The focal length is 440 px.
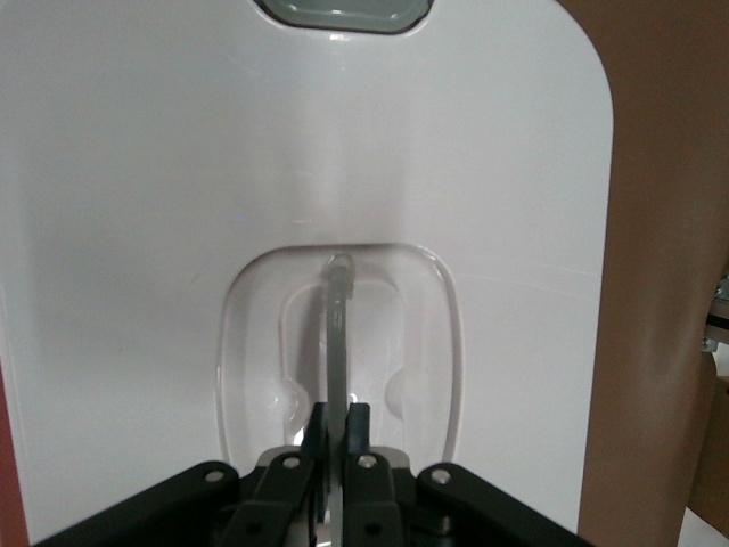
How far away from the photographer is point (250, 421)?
0.17m

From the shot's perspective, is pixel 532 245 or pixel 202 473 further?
pixel 532 245

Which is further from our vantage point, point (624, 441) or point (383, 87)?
point (624, 441)

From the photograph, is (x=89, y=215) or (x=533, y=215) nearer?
(x=89, y=215)

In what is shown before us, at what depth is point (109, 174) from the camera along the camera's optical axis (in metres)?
0.14

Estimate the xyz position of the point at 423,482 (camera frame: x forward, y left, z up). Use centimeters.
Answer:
(11.0, -1.4, -5.1)

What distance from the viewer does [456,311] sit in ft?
0.59

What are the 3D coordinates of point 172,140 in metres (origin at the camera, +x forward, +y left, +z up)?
(0.142, 0.063, 0.044)

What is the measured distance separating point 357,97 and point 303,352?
9.3cm

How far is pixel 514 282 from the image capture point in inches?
7.22

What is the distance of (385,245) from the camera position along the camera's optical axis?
6.64 inches

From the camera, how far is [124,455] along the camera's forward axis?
0.16 metres

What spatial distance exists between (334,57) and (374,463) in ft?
0.42

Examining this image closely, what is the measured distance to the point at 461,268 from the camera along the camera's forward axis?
0.581 feet

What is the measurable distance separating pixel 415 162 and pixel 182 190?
0.267 ft

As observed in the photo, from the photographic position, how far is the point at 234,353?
16.1 cm

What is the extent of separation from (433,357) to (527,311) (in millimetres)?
45
